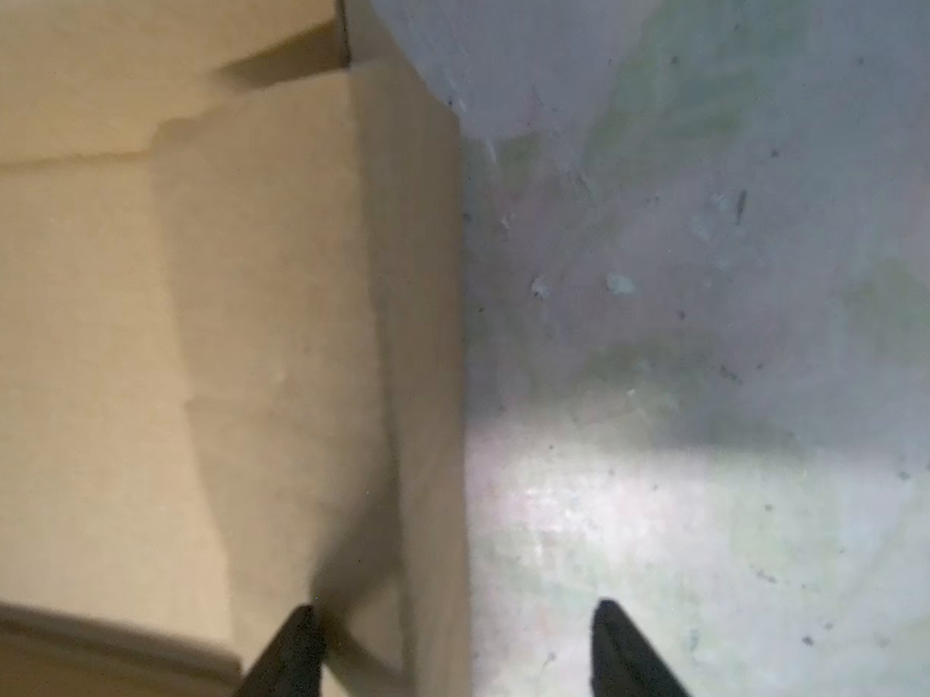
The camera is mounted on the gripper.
**To line the hand up with the box at column 87, row 232, how far left or right, and how far up or down (centimetres)?**
Move 10.2 cm to the left and 4.7 cm up to align with the box at column 87, row 232.

**Distance from the jaw tips to the box at column 87, row 232 along the approach axis (centimetres)?**
About 7.7 cm along the axis.

